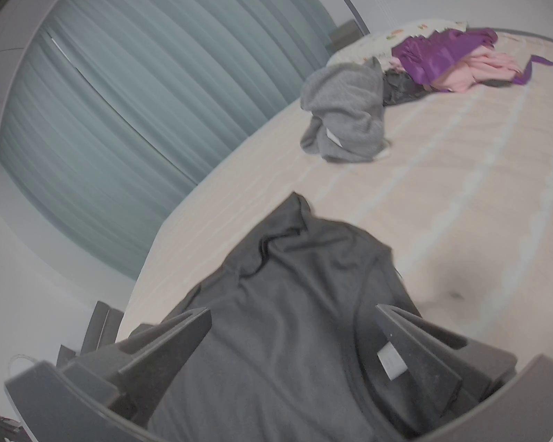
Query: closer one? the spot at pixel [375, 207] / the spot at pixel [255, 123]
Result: spot at pixel [375, 207]
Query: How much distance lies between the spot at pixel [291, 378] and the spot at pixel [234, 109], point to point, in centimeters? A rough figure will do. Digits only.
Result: 146
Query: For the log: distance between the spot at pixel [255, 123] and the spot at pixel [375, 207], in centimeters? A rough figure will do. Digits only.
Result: 133
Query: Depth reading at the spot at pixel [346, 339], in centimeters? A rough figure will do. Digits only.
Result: 12
